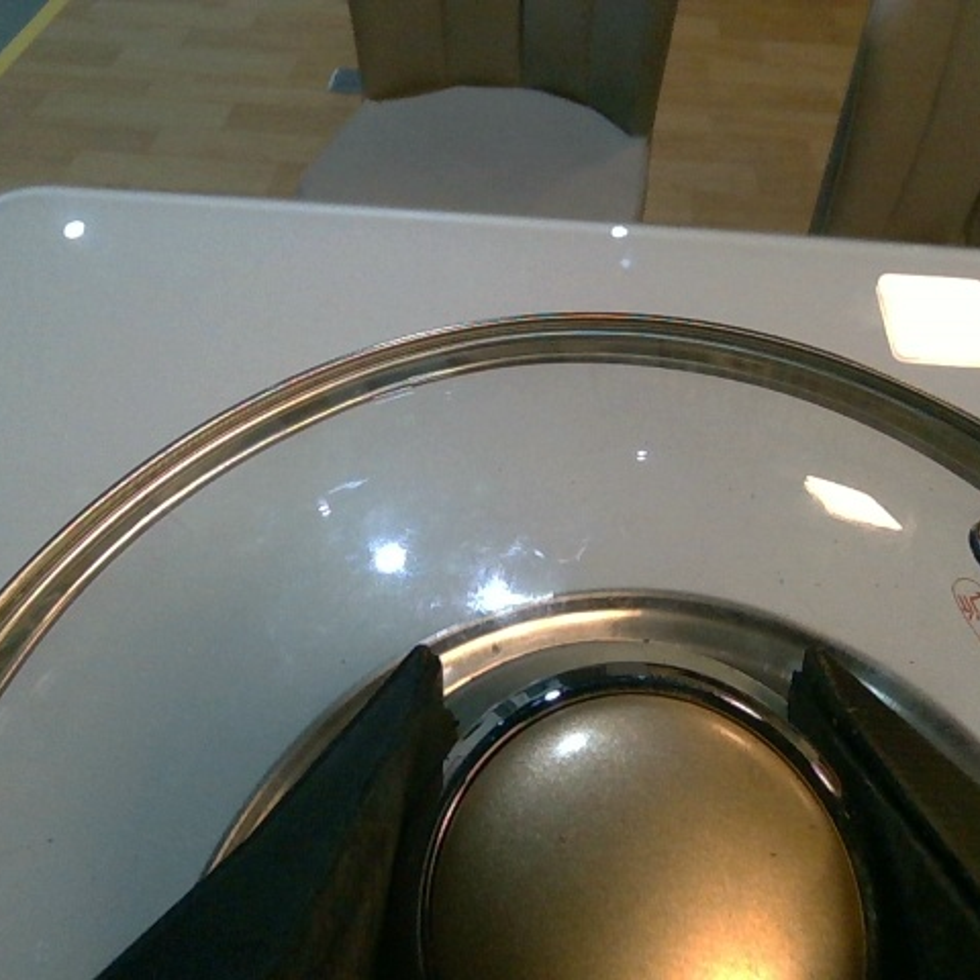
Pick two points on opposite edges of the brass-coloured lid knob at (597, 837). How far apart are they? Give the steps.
Physical size ≈ 3.9 cm
Edges: (444, 837), (840, 837)
Size in the image = 840 − 444 = 396 px
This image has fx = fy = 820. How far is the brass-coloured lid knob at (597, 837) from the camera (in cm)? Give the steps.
Distance from the camera = focal length × physical size / size in the image = 820 × 3.9 / 396 = 8.1 cm
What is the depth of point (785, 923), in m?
0.07
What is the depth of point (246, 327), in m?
0.52
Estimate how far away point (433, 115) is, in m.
1.23
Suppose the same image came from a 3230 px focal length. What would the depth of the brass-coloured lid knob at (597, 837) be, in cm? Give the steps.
Distance from the camera = focal length × physical size / size in the image = 3230 × 3.9 / 396 = 31.8 cm
